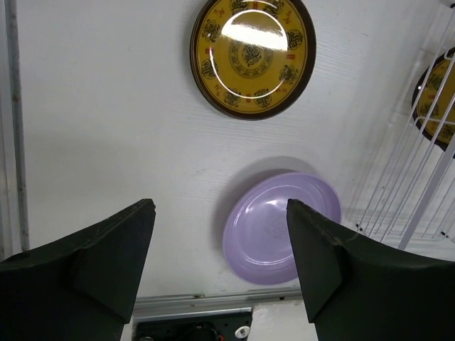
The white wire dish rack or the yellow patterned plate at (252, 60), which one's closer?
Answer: The yellow patterned plate.
